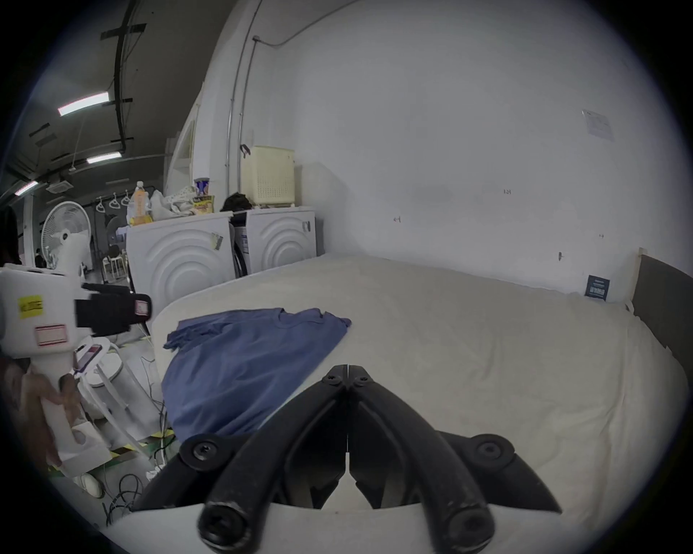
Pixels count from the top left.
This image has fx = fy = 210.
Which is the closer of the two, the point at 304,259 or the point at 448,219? the point at 448,219
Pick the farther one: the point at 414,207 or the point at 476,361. the point at 414,207
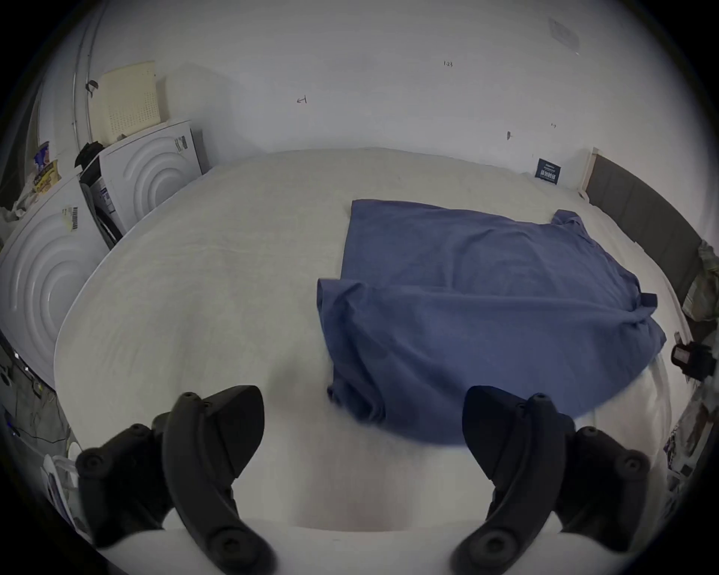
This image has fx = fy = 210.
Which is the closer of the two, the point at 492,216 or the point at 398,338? the point at 398,338
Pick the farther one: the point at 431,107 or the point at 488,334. the point at 431,107
